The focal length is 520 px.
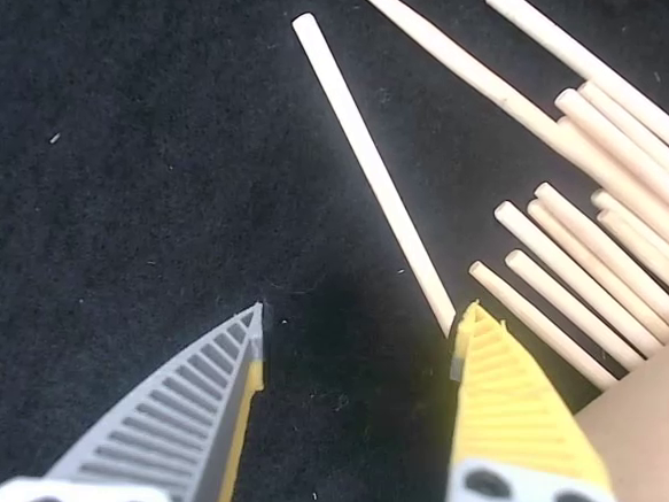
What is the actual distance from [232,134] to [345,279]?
0.166 feet

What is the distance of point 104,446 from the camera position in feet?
0.241

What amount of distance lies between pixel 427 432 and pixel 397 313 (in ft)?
0.118

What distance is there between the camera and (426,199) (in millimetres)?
146

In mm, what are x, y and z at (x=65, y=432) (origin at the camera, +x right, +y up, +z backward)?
(-75, -51, -145)

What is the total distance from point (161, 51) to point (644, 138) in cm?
13.4

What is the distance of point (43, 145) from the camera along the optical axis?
13.9 centimetres

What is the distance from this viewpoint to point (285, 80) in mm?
142

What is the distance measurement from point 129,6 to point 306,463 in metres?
0.134

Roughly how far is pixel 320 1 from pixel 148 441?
0.117 meters

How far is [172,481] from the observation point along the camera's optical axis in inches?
2.69

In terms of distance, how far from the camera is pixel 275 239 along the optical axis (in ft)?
0.474

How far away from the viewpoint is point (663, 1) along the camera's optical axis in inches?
5.74

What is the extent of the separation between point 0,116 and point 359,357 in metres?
0.117

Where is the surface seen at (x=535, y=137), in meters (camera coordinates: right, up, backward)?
(0.056, 0.032, -0.146)

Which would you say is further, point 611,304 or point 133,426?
point 611,304

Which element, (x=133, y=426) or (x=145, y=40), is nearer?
(x=133, y=426)

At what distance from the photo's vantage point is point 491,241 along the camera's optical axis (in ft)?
0.484

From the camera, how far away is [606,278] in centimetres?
14.7

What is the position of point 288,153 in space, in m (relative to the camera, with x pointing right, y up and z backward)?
(-0.013, 0.027, -0.143)

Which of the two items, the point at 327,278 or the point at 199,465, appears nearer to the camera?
the point at 199,465
